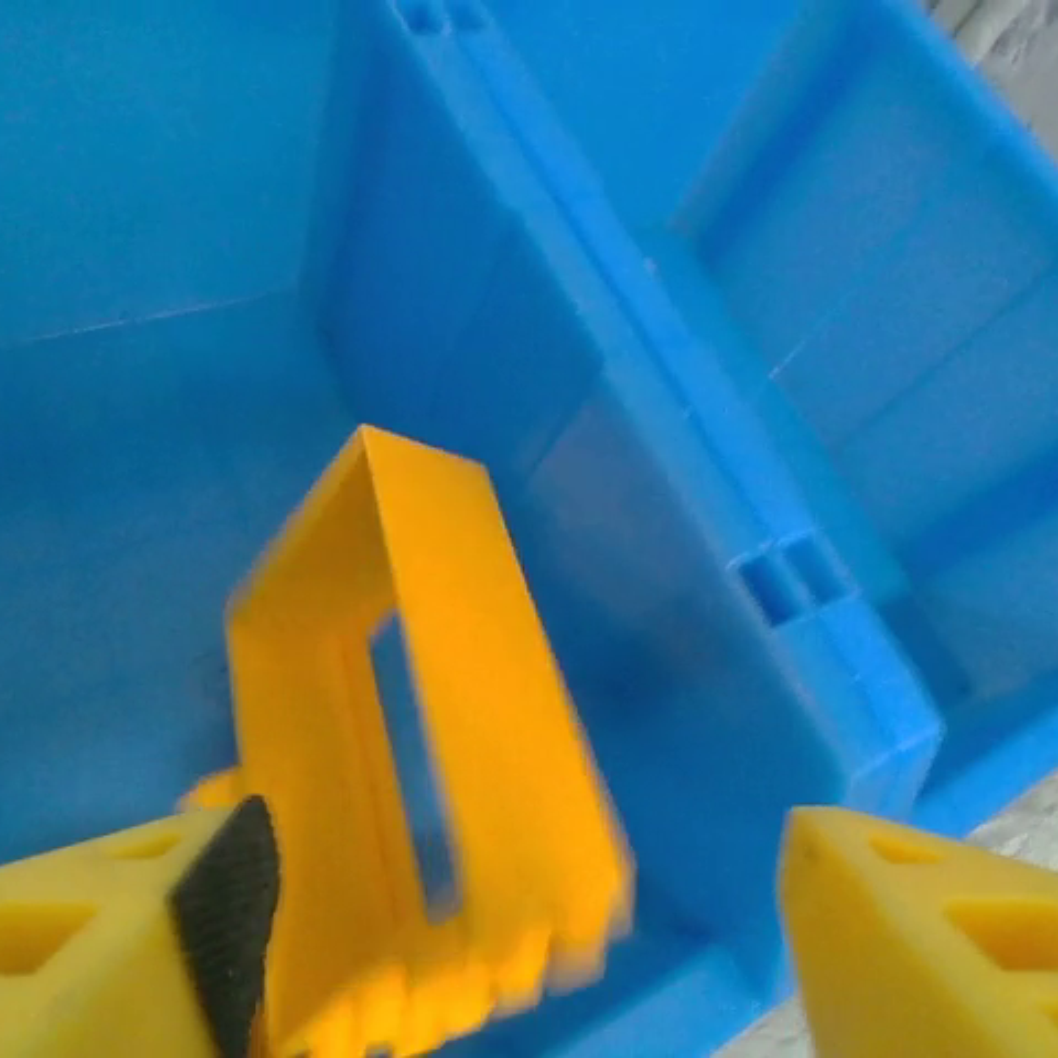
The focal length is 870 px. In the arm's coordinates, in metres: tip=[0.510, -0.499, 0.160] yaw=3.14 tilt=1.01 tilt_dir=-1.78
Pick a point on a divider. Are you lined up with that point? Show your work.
Divider: pixel (675, 422)
Spot straight below the gripper: (352, 950)
Offset right in the picture ≈ 0.031 m
Offset up in the picture ≈ 0.073 m
Picture right, in the arm's axes = (cos(yaw), sin(yaw)) = (cos(3.14), sin(3.14)) = (-1.000, 0.002)
Picture up, in the arm's axes = (-sin(yaw), cos(yaw)) = (-0.002, -1.000)
Move = offset right * picture right + offset up * picture up = 0.031 * (-1.000, 0.002) + 0.073 * (-0.002, -1.000) = (-0.031, -0.073) m
Goal = tip + move = (0.510, -0.499) + (-0.031, -0.073) = (0.479, -0.572) m
Distance to move = sqrt((-0.031)^2 + (-0.073)^2) = 0.079 m
Lined up (within 0.02 m)? 0.079 >= 0.02, so no
